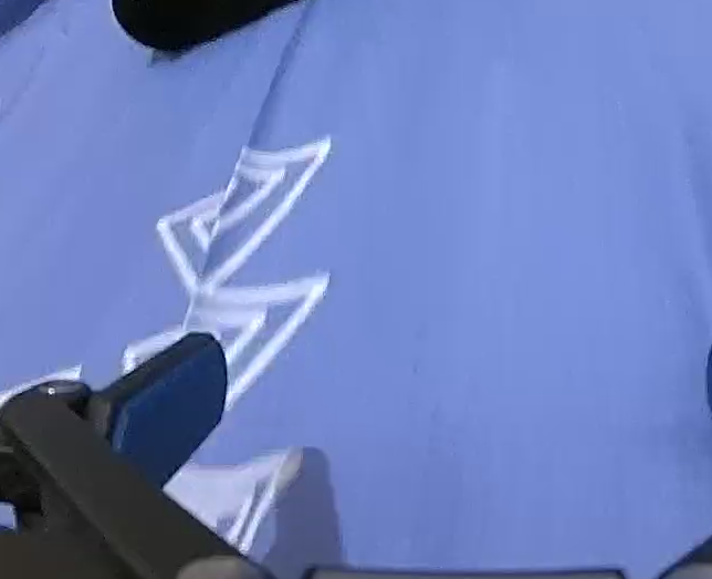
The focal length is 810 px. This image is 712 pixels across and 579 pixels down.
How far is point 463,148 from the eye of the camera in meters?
0.227

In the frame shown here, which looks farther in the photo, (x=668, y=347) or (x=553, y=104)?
(x=553, y=104)

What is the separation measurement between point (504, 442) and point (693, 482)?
41mm

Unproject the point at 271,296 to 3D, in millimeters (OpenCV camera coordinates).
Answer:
(-24, 2, 234)

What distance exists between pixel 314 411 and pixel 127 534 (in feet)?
0.422

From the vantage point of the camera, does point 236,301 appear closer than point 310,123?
Yes

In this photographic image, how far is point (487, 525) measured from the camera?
0.154 m

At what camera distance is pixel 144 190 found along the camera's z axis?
33.0 centimetres

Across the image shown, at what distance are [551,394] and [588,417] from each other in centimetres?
1.1

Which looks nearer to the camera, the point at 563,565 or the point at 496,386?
the point at 563,565

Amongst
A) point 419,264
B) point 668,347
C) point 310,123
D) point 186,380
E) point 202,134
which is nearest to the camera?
point 186,380

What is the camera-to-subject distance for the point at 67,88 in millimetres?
468

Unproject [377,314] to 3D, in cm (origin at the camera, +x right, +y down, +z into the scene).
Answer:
(0.5, 0.6, 20.6)

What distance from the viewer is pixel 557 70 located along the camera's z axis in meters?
0.225

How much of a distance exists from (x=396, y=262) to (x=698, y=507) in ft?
0.348

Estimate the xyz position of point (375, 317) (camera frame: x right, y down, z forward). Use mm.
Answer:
(5, 7, 207)

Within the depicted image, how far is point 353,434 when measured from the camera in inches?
7.35

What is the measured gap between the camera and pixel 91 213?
0.344 metres

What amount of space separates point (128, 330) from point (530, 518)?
0.164 m

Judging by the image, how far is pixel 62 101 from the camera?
45.8 centimetres

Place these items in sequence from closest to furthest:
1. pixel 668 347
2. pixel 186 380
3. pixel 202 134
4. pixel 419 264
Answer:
pixel 186 380, pixel 668 347, pixel 419 264, pixel 202 134

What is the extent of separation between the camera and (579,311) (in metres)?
0.171
